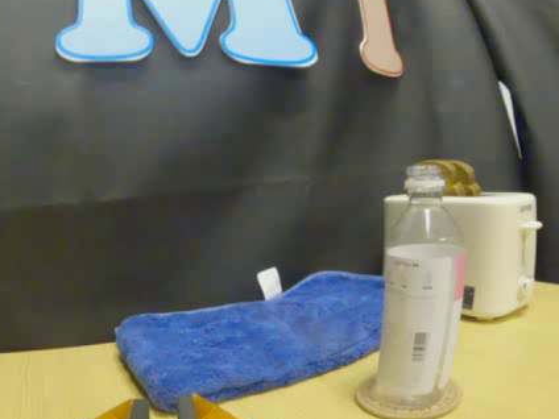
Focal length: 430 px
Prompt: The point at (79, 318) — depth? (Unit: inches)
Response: 17.1 in.

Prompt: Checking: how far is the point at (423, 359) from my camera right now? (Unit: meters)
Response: 0.286 m.

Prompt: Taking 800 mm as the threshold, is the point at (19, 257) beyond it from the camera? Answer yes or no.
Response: No.

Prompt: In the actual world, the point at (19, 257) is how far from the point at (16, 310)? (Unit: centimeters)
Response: 7.2 cm.

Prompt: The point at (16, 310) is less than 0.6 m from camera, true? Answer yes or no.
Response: Yes.

